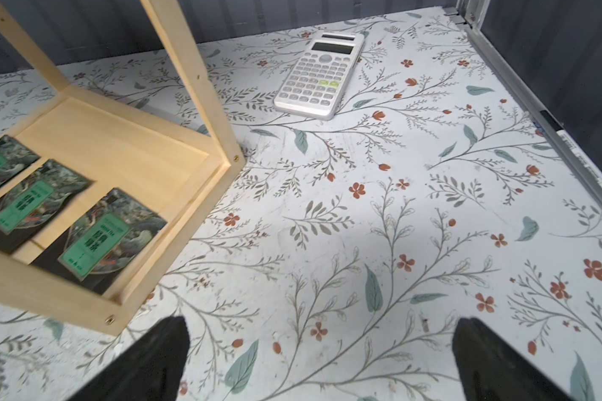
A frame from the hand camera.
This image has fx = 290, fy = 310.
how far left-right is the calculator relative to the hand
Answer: Something like 1.8 cm to the left.
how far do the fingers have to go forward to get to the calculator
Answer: Approx. 31.2 cm.
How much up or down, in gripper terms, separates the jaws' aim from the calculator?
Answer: Estimate: 0.8 cm up.
